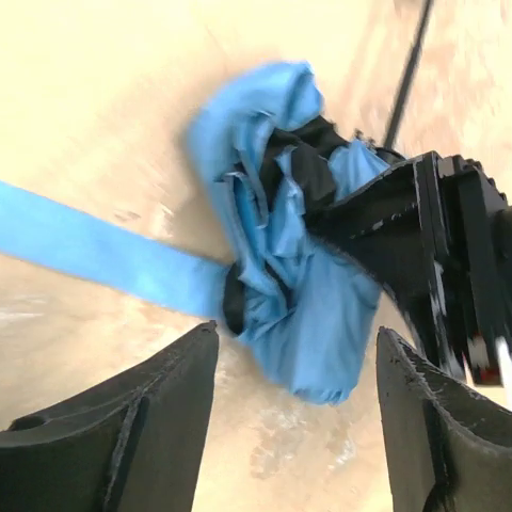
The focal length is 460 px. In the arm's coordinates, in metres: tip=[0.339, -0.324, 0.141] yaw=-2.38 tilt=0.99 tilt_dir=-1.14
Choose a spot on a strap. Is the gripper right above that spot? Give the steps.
Strap: at (24, 228)
Where the gripper would land: (204, 315)
Error right in the image: about -0.089 m
Error up in the image: about 0.042 m
Image right, in the arm's axes = (cos(yaw), sin(yaw)) = (cos(-2.38), sin(-2.38)) = (-0.724, -0.690)
Image up, in the arm's axes = (-sin(yaw), cos(yaw)) = (0.690, -0.724)
Move = error right * image right + error up * image up = -0.089 * (-0.724, -0.690) + 0.042 * (0.690, -0.724) = (0.093, 0.031) m
New position = tip + move = (0.339, -0.324) + (0.093, 0.031) = (0.432, -0.293) m
Length of the move = sqrt(0.093^2 + 0.031^2) = 0.098 m
Lined up (within 0.02 m)? 0.098 >= 0.02, so no
